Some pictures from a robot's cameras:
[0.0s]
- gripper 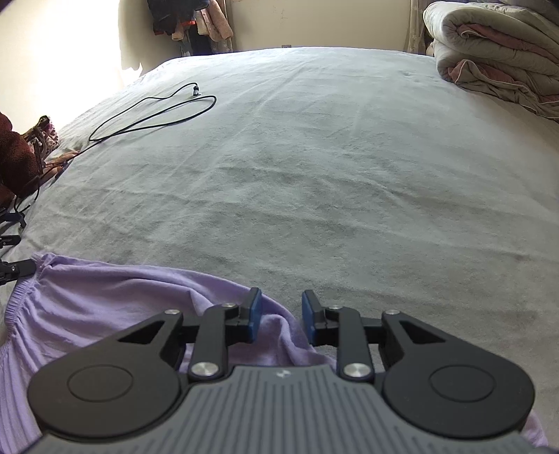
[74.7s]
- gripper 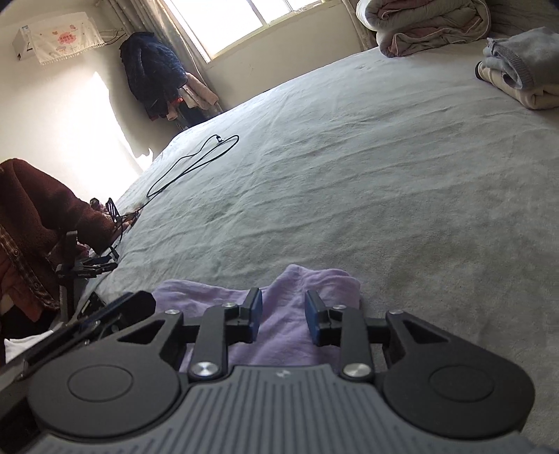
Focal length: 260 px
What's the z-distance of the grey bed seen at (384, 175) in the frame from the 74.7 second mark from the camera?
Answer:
Around 10.2 in.
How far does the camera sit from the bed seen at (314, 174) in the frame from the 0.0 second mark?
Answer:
That's 10.4 in.
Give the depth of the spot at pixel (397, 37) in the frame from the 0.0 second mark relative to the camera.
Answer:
Maybe 57.7 in.
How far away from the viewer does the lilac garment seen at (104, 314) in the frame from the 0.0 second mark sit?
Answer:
It's about 6.5 in away.
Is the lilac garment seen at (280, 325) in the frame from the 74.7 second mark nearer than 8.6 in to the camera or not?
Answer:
Yep
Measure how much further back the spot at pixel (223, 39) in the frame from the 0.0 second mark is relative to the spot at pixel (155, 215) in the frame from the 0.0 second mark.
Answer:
59.7 in behind.
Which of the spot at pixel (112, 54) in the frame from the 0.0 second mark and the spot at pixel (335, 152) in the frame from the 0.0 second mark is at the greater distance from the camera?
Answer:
The spot at pixel (112, 54) in the frame from the 0.0 second mark, I'd say.
